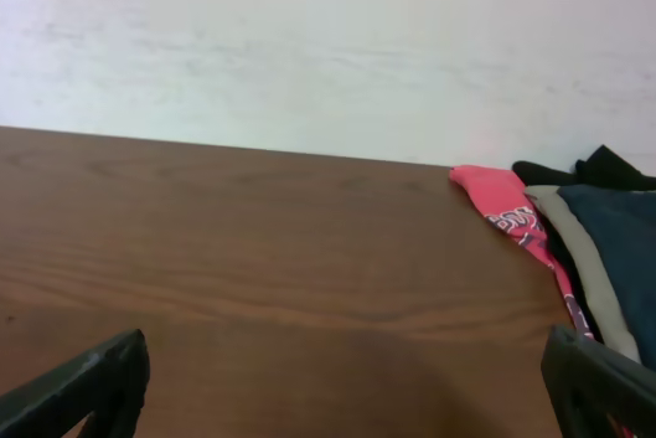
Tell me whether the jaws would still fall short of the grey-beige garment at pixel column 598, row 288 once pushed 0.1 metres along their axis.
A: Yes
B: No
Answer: A
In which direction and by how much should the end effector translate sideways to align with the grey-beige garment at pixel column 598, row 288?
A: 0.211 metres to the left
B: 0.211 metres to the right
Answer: B
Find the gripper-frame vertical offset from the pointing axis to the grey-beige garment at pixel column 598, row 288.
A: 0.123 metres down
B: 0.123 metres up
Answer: A
